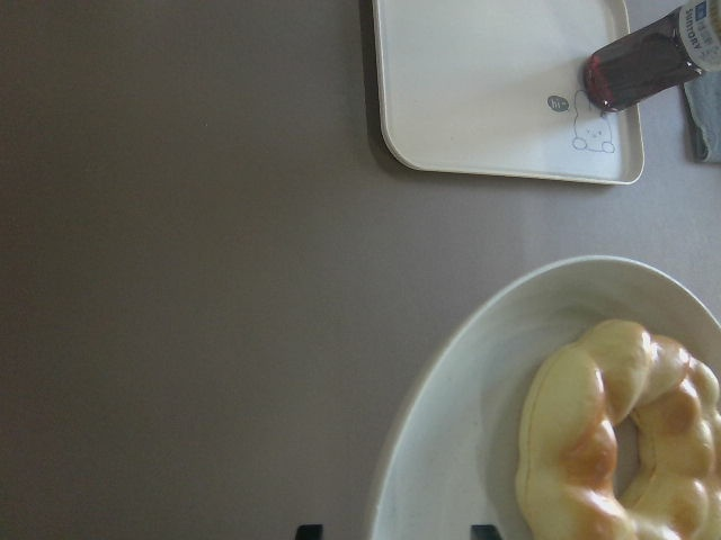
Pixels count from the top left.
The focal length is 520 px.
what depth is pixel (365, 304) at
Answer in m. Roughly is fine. Roughly 0.39 m from the viewpoint.
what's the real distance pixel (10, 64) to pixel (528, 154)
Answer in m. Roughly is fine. Just about 0.40 m.
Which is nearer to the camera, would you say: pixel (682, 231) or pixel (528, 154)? Pixel (528, 154), I think.
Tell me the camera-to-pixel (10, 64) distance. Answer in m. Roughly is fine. That's 0.31 m.
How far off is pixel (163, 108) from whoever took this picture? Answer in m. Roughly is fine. Maybe 0.34 m.
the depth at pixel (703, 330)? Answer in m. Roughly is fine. 0.22 m from the camera.
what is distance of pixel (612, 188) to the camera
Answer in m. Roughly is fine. About 0.53 m from the camera.
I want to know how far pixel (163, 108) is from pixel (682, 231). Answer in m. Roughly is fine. About 0.54 m.
